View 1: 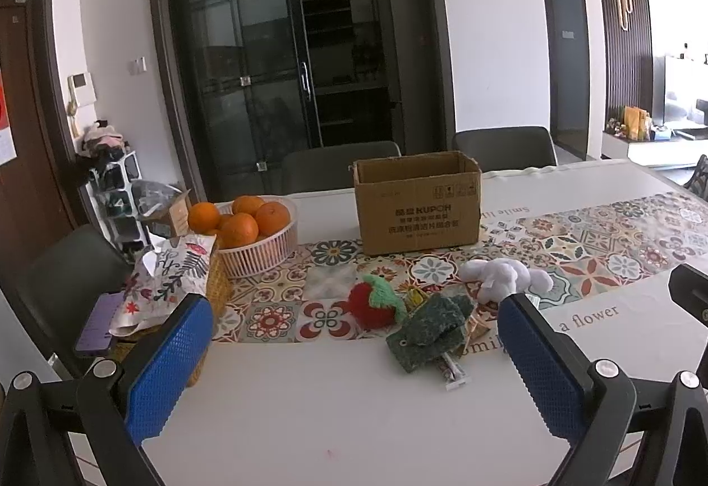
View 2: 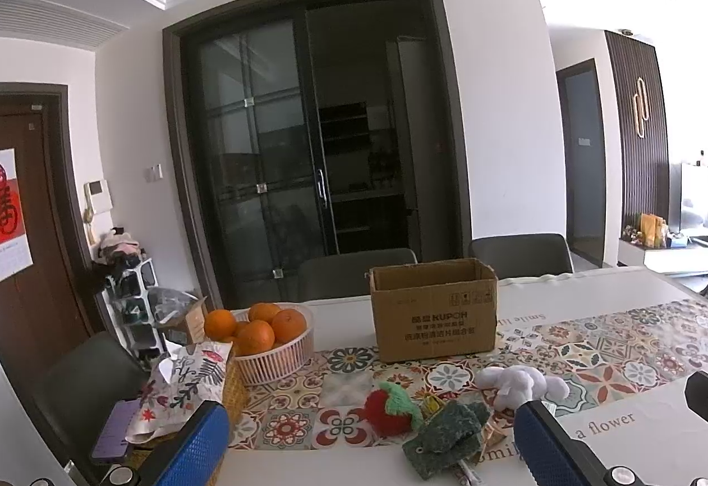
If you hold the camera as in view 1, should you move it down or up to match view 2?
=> up
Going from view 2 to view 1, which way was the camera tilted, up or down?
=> down
